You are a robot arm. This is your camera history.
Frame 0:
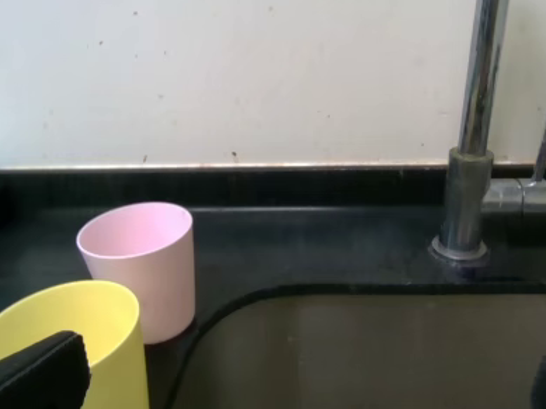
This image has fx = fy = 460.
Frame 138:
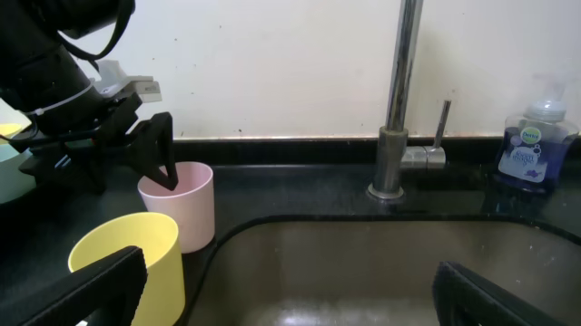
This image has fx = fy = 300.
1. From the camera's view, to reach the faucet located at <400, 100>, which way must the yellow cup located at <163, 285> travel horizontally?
right
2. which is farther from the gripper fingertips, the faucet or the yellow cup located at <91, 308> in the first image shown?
the faucet
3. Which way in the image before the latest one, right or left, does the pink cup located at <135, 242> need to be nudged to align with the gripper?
right
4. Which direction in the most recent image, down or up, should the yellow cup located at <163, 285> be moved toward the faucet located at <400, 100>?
up
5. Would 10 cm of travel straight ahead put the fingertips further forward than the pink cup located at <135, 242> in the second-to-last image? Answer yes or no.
no
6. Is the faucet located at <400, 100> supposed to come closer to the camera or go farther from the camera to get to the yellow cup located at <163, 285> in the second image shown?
closer
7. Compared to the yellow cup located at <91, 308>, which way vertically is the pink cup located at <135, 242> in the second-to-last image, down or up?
up
